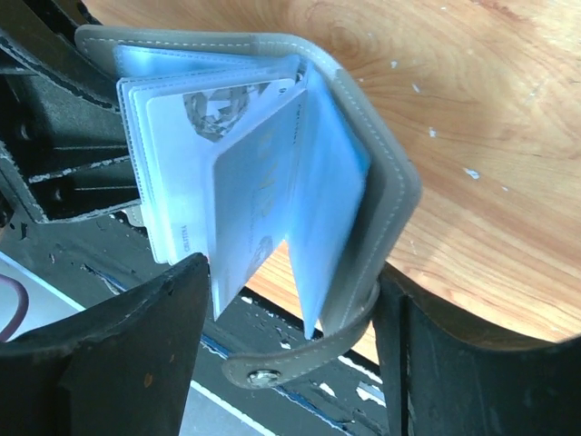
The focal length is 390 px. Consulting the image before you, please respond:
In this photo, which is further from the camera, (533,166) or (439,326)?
(533,166)

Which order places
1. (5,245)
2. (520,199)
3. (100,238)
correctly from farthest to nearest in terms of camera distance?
(5,245) > (100,238) > (520,199)

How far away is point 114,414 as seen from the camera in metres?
0.077

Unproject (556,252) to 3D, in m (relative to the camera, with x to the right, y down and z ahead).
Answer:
(0.123, 0.016, 0.174)

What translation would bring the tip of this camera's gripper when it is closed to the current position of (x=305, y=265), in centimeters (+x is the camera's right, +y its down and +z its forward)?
(0.7, 0.2, 1.1)

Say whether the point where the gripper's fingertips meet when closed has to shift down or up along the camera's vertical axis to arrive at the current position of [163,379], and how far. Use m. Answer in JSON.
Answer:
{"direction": "down", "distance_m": 0.025}

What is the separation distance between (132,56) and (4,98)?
1.59 inches

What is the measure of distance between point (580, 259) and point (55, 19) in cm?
22.8

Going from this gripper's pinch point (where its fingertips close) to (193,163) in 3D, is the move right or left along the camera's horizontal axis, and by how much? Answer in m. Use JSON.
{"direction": "left", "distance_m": 0.034}

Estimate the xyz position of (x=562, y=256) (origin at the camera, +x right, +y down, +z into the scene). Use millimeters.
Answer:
(125, 18, 174)

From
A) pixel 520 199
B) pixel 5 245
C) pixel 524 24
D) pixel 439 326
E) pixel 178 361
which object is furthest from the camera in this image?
pixel 5 245

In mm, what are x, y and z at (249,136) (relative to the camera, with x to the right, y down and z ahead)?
(-14, -28, 133)

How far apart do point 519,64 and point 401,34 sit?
49mm

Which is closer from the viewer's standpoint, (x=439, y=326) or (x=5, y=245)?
(x=439, y=326)

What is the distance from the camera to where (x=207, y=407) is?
1.141 feet

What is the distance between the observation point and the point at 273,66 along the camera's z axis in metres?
0.139

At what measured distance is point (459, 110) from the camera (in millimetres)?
166

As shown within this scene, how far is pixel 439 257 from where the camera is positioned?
199 mm

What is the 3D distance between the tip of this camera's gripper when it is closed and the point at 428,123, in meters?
0.091

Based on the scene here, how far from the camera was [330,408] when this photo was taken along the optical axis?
28.4 cm

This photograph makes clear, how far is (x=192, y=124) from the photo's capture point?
0.131 meters

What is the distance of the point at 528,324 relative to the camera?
0.195 m

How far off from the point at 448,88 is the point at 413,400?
0.432ft

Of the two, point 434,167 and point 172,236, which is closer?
point 172,236

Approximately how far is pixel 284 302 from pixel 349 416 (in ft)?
0.331

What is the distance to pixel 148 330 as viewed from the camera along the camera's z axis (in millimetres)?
92

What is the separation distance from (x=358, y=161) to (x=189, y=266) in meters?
0.063
